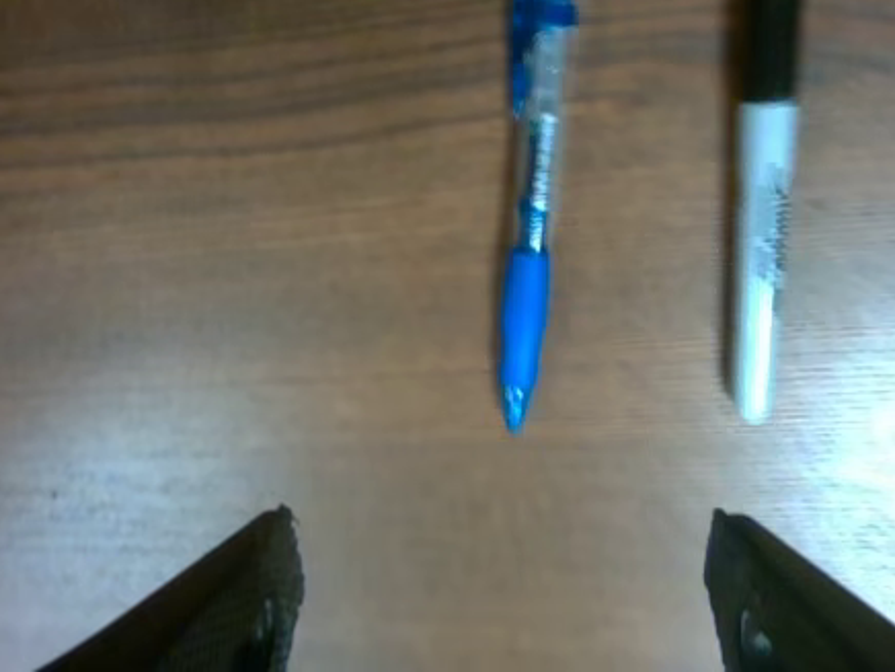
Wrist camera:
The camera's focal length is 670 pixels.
To center on the pen at (x=748, y=372), the arm must translate right.
Along the tool axis, the pen at (x=748, y=372) sits beyond the tool tip by 0.089 m.
